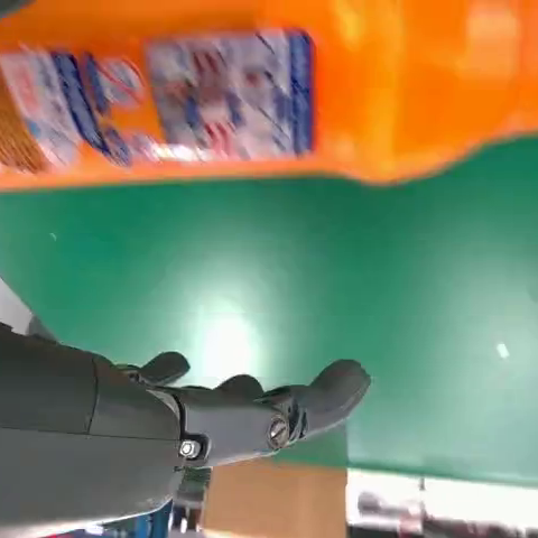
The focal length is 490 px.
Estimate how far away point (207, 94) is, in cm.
16.0
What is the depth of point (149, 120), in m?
0.17
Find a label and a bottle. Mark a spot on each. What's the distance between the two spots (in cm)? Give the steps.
Label: pixel (200, 98), depth ~ 16.1 cm
Bottle: pixel (130, 90), depth ~ 16.0 cm
Offset across the image ~ 2.3 cm
Depth offset = 16.1 - 16.0 = 0.1 cm
Distance = sqrt(offset across the image**2 + depth offset**2) = sqrt(2.3**2 + 0.1**2) = 2.3 cm
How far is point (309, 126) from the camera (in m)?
0.17
